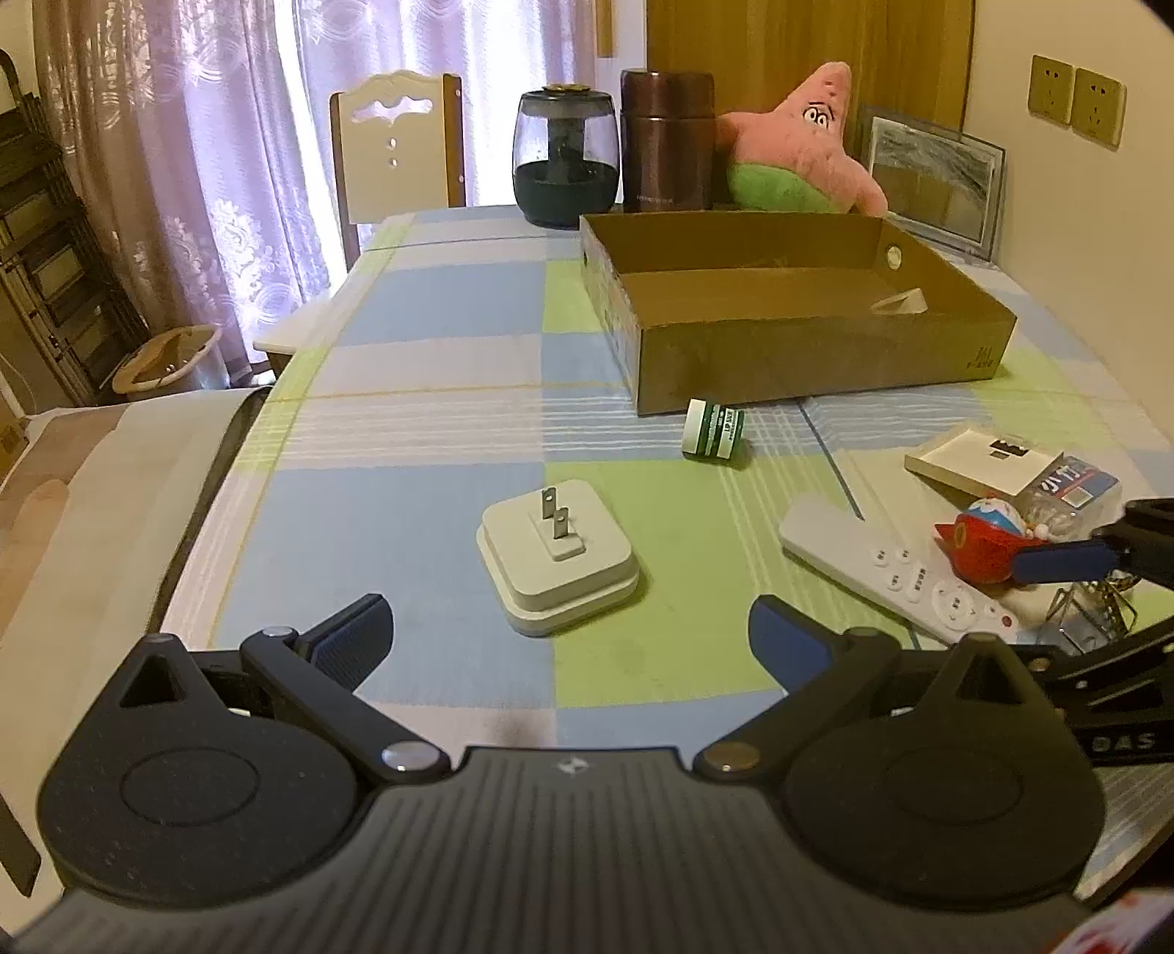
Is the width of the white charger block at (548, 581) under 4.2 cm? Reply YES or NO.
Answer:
NO
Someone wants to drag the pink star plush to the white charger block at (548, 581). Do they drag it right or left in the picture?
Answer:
left
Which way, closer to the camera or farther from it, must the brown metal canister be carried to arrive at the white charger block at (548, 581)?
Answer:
closer
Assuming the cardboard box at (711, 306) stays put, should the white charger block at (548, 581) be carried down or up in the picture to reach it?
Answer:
up
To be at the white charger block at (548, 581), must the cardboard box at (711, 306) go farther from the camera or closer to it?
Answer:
closer
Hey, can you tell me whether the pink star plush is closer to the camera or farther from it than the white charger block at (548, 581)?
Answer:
farther
